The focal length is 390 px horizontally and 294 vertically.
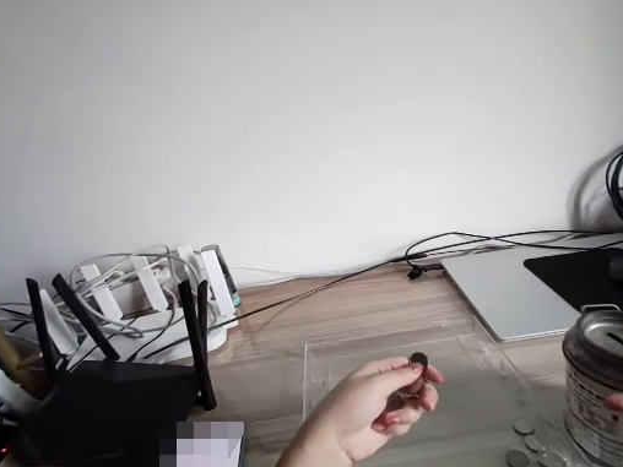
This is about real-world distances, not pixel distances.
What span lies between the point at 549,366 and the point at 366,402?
269 millimetres

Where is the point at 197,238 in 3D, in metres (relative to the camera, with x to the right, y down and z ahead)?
(-0.243, 0.008, 0.863)

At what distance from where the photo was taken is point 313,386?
534mm

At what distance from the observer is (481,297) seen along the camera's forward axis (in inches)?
24.93

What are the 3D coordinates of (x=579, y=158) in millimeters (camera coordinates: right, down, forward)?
(529, -196, 713)

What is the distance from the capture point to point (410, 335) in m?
0.597

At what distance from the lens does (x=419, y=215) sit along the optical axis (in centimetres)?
77.3

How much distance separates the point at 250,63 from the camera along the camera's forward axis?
650 mm

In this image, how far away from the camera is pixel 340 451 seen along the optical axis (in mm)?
341

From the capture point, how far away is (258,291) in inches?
32.26

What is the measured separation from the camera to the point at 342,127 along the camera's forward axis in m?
0.711

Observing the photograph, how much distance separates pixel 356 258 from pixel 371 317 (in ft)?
0.594

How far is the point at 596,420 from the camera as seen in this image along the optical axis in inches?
14.37

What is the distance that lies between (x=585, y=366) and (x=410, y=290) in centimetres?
37.4

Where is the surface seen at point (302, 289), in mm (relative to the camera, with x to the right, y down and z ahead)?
(-15, 138, 796)
